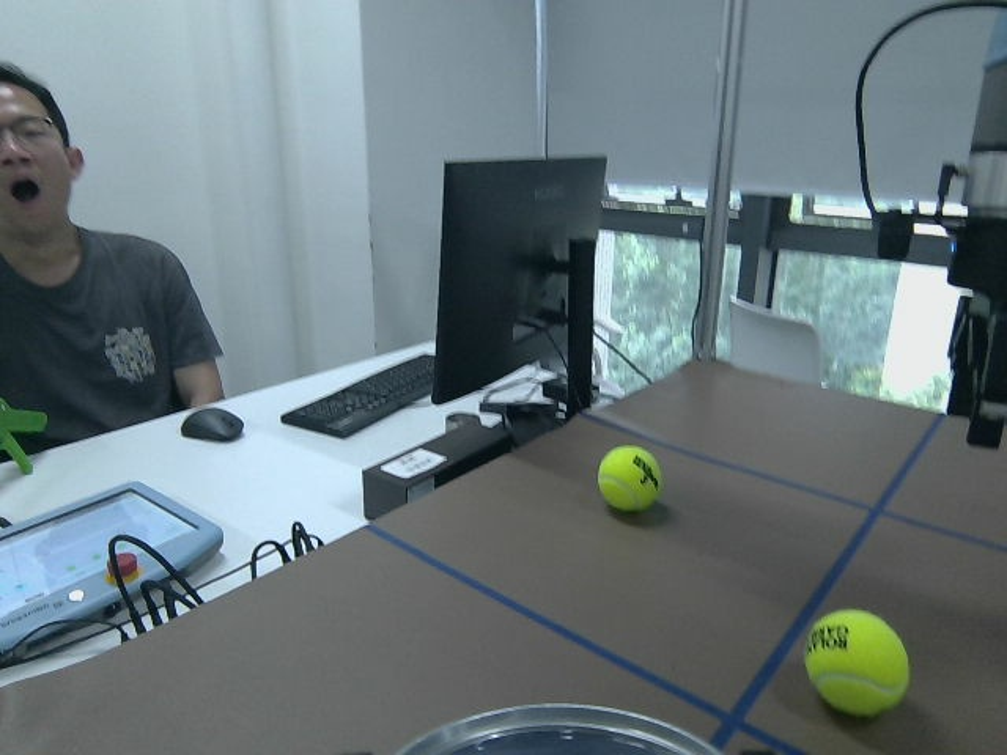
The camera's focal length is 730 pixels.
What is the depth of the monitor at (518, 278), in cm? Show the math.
Real size ≈ 31.8 cm
Edges: (514, 370), (525, 160)
Apparent size = sqrt((525 - 514)^2 + (370 - 160)^2) = 210 px
Distance = focal length * real size / apparent size = 730 * 31.8 / 210 = 110.5 cm
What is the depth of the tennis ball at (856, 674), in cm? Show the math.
Real size ≈ 6.9 cm
Edges: (856, 611), (856, 714)
Apparent size = 714 - 611 = 103 px
Distance = focal length * real size / apparent size = 730 * 6.9 / 103 = 48.9 cm
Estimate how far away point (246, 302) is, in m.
2.43
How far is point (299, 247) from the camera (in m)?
2.41
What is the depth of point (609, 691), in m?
0.54
